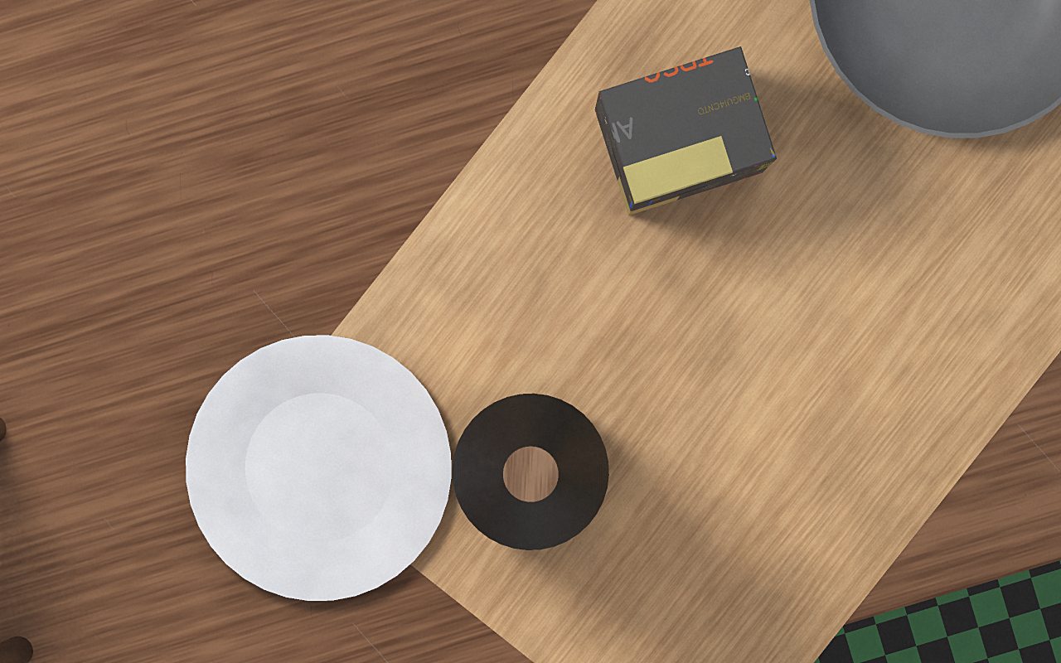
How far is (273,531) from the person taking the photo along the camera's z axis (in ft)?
8.56

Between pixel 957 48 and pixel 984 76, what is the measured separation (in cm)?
2.4

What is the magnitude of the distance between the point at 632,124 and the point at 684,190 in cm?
5.8

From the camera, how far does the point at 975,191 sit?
103.08 inches

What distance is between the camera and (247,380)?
260.2 cm

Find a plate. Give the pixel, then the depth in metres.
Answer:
(318, 467), 2.611 metres

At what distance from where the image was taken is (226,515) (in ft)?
8.54

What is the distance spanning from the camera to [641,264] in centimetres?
261.7

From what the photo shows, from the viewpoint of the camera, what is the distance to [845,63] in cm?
258.8

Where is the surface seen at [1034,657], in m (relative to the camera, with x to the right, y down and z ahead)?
(0.419, 0.271, 3.532)

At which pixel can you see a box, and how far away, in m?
(685, 130), 2.458 m

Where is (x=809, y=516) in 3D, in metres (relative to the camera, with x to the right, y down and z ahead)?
(0.172, 0.114, 2.615)

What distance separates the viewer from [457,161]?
103.11 inches

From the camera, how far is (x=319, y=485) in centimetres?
261.1

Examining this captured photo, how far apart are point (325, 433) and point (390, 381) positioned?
0.05 m

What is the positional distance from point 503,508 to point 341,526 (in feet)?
0.93
